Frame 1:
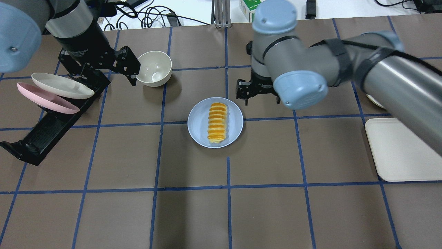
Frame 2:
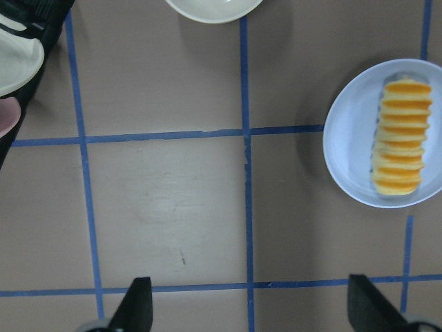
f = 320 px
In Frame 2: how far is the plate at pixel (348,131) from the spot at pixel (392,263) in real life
Looks like 22.7 centimetres.
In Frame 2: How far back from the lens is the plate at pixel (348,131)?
About 47.6 centimetres from the camera.
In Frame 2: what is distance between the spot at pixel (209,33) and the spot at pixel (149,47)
8.7 centimetres
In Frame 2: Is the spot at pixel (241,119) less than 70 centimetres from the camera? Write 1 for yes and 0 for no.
1
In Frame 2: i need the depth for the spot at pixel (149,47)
I'd estimate 45.0 centimetres.
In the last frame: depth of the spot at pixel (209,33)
Depth: 44.9 centimetres.
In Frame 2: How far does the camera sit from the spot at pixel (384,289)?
Maybe 51.7 centimetres.
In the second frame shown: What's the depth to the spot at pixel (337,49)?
Approximately 46.0 centimetres.
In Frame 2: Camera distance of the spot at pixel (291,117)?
The depth is 47.2 centimetres.
